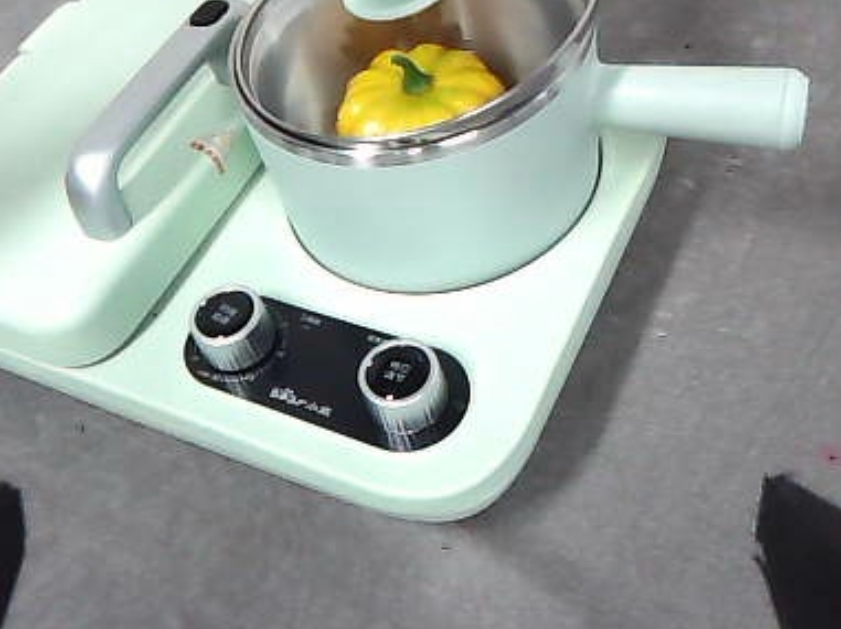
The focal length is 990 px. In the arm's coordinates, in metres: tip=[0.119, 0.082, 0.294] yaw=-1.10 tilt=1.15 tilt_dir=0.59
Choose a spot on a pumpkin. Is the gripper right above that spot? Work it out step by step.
Pumpkin: pixel (420, 89)
Where the gripper would land: below the picture
Gap right in the picture ≈ -0.026 m
Gap up in the picture ≈ 0.301 m
Picture right, in the arm's axes = (cos(yaw), sin(yaw)) = (cos(-1.10), sin(-1.10)) = (0.454, -0.891)
Picture up, in the arm's axes = (-sin(yaw), cos(yaw)) = (0.891, 0.454)
Move = gap right × picture right + gap up × picture up = -0.026 × (0.454, -0.891) + 0.301 × (0.891, 0.454) = (0.256, 0.160) m
Goal = tip + move = (0.119, 0.082) + (0.256, 0.160) = (0.375, 0.242) m
Distance to move = √(0.256² + 0.160²) = 0.302 m
Lined up (within 0.02 m)? 0.302 ≥ 0.02, so no
